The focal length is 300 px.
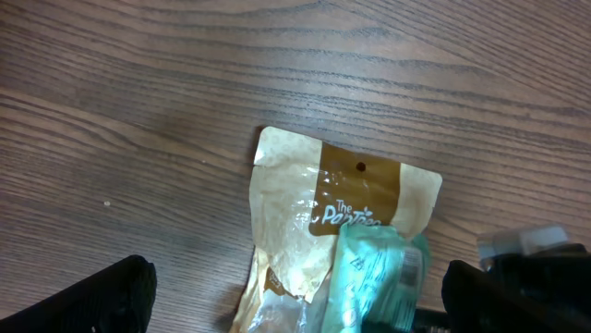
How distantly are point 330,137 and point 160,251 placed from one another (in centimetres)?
15.6

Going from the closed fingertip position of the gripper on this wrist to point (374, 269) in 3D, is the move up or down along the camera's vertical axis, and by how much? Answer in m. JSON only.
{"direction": "down", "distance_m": 0.035}

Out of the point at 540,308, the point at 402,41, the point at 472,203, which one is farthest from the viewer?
the point at 472,203

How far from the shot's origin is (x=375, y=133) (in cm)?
23.2

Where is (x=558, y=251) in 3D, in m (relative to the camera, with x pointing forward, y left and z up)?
(0.137, -0.120, -0.038)

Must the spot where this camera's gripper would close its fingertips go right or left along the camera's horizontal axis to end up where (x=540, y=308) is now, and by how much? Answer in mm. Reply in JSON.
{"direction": "right", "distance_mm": 54}

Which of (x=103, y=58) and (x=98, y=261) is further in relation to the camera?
(x=98, y=261)

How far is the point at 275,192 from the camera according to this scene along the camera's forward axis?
0.200m

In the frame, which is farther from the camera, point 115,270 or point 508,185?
point 508,185

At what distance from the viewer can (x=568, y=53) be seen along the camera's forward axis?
23.9 cm

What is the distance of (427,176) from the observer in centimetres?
24.4

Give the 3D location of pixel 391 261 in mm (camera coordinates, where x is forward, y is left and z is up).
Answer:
(205, -65, -64)

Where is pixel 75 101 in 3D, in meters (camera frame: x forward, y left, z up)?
(0.199, 0.149, 0.044)

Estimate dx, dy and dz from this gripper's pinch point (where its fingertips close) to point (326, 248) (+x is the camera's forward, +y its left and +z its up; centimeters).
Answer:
(10.8, -2.1, -2.1)

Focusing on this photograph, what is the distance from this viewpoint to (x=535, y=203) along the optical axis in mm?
265

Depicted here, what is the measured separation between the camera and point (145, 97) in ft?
0.671

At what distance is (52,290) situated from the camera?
8.85 inches

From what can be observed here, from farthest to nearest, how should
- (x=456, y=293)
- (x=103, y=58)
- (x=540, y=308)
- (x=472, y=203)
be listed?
1. (x=472, y=203)
2. (x=103, y=58)
3. (x=456, y=293)
4. (x=540, y=308)

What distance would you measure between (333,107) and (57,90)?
18.8 cm

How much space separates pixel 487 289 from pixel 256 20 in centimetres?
19.8

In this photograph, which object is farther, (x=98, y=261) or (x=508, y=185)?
(x=508, y=185)

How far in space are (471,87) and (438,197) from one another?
0.092 metres

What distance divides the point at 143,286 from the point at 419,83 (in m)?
0.220

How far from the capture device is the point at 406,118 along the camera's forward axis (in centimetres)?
23.3

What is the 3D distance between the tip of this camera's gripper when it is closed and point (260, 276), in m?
0.152

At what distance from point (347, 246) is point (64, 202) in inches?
7.97

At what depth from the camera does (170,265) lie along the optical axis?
0.233 m
